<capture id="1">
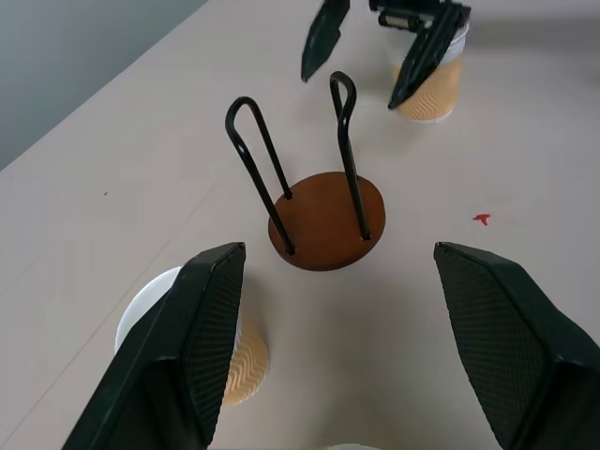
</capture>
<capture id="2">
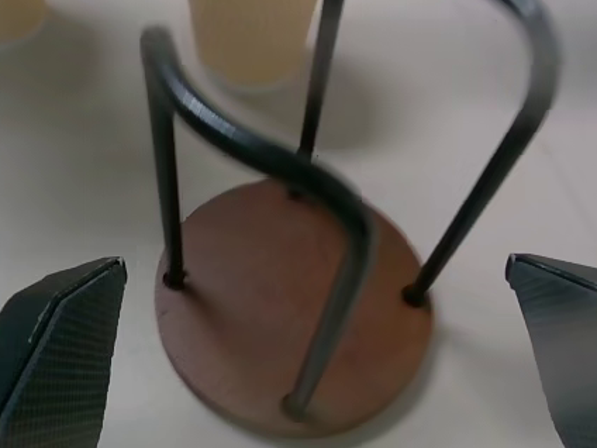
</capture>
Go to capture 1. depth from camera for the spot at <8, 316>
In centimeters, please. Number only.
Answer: 38.7
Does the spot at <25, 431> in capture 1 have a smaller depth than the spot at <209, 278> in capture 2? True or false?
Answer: false
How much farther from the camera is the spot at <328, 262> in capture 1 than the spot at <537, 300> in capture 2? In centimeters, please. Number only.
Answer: 20.7
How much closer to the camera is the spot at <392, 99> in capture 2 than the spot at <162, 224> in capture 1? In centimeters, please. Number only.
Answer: 10.6
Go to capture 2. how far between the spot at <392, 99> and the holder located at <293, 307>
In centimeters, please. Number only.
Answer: 13.3
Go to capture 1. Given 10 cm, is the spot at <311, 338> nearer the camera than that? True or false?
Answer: false
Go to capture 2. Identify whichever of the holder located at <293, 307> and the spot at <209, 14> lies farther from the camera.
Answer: spot at <209, 14>
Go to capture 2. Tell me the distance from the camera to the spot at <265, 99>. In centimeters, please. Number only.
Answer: 27.9
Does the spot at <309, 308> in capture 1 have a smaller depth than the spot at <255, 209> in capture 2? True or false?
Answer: false
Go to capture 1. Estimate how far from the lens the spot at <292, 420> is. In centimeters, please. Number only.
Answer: 24.7
